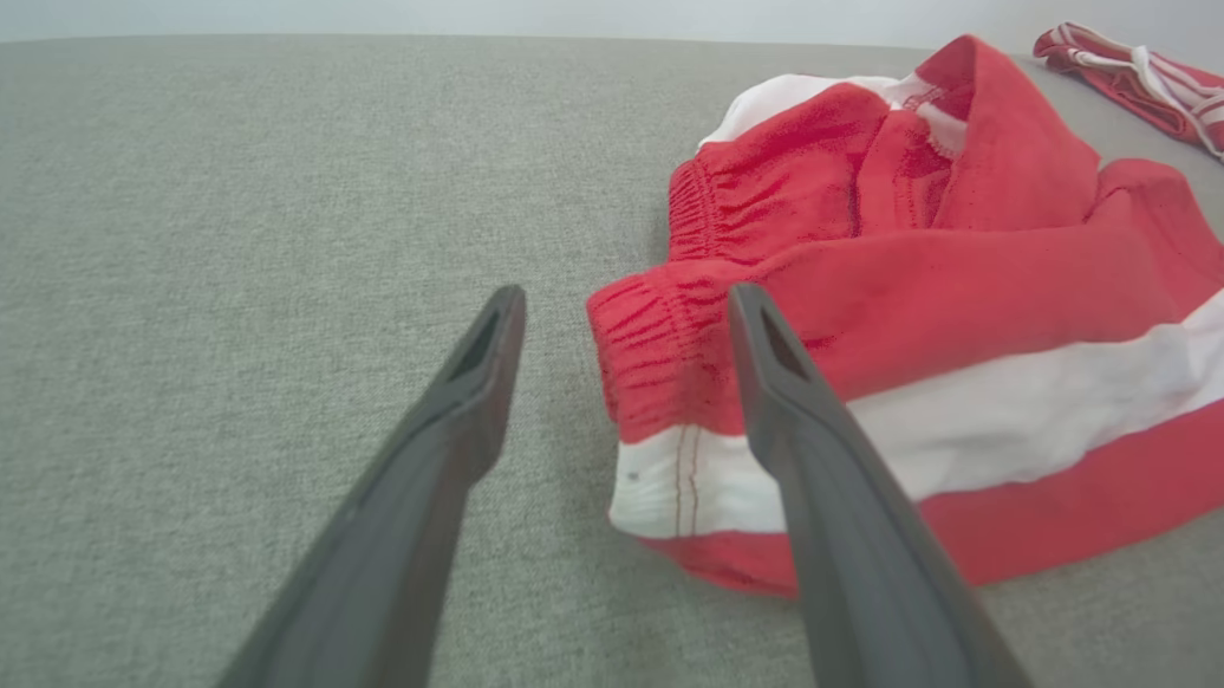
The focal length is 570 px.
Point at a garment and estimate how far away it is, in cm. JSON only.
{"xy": [949, 332], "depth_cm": 13.3}
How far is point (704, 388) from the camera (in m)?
0.11
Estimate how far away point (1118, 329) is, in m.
0.16
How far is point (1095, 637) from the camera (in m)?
0.15
